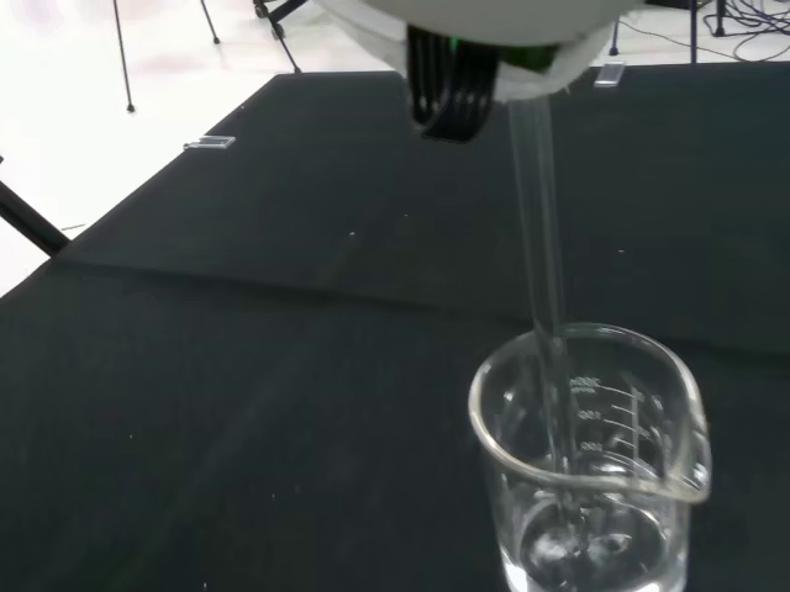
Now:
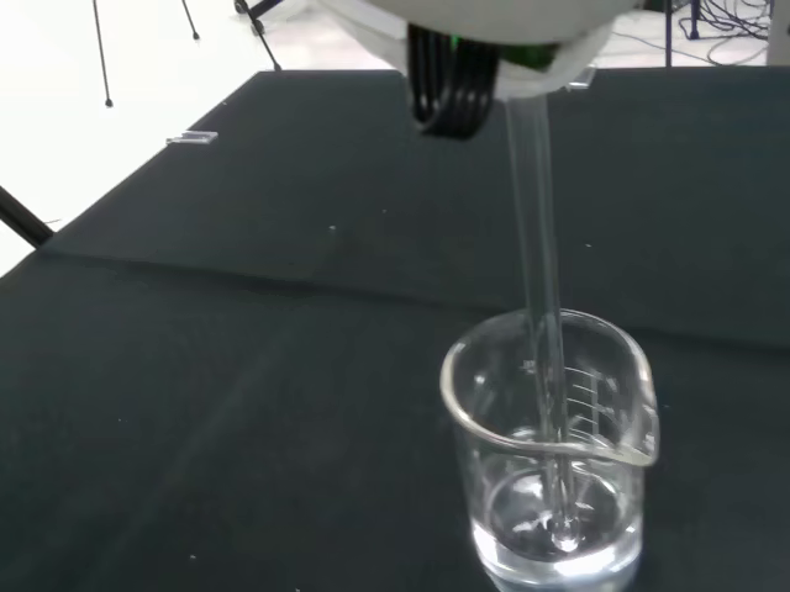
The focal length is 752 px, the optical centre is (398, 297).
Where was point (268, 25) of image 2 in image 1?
[288, 28]
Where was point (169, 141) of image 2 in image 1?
[187, 146]
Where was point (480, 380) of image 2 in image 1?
[509, 397]
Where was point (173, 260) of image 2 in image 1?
[188, 269]
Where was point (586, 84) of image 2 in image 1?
[615, 82]
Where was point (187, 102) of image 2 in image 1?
[207, 107]
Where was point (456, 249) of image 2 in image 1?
[480, 256]
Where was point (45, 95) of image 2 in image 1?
[67, 101]
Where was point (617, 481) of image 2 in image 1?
[661, 512]
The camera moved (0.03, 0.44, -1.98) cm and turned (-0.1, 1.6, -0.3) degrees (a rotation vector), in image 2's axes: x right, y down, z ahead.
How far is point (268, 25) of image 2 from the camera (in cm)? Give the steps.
In image 1: (288, 28)
Lens distortion: small
Without the rotation = (288, 28) rotated by (0.1, -1.6, 0.3) degrees = (268, 25)
Shift in x = 268 − 268 = 0 px, too small to triangulate
Estimated depth ≈ 328.4 cm
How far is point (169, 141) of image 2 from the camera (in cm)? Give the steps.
In image 1: (187, 146)
Lens distortion: small
Without the rotation = (187, 146) rotated by (0.1, -1.6, 0.3) degrees = (165, 142)
Shift in x = 165 − 169 = -4 px, too small to triangulate
Estimated depth ≈ 70.0 cm
